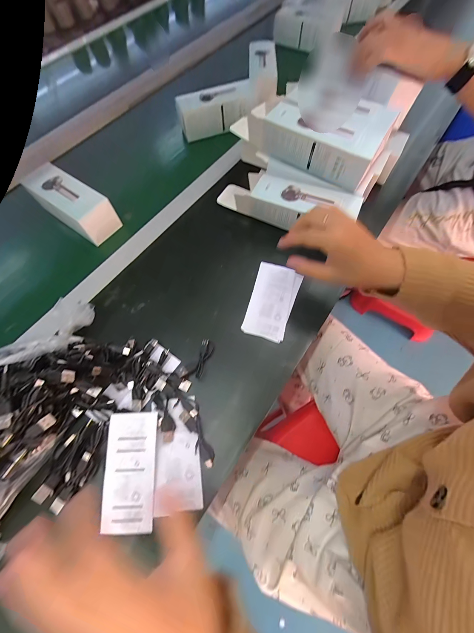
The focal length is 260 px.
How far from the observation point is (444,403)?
41.5cm

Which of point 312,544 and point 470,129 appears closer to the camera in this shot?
point 312,544

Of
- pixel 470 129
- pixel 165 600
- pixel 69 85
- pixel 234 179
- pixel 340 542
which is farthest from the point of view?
pixel 69 85

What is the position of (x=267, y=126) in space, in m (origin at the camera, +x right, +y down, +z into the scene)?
(0.045, -0.279, 0.385)

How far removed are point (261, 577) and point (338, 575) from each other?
0.363 ft

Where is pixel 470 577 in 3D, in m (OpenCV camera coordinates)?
(0.165, 0.185, 0.185)

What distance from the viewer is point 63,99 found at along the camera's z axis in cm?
109.5

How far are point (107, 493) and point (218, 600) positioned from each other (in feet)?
0.50

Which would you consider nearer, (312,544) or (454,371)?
(312,544)

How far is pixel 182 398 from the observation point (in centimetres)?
33.2

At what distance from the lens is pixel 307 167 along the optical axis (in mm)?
402

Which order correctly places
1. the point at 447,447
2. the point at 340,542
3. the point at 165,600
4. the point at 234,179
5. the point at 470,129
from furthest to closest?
1. the point at 470,129
2. the point at 234,179
3. the point at 340,542
4. the point at 447,447
5. the point at 165,600

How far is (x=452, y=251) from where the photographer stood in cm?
75.3

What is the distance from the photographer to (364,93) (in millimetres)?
395

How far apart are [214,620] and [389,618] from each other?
6.79 inches

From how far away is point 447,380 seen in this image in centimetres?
118.1

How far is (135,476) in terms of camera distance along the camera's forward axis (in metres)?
0.29

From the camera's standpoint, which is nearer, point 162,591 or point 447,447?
point 162,591

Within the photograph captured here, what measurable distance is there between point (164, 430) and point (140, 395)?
0.166 feet

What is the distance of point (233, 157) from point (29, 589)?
592 millimetres

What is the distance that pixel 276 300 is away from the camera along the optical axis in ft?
1.28

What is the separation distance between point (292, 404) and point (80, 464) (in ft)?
1.79

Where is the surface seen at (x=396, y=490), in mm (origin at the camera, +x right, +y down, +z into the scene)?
(204, 222, 335)
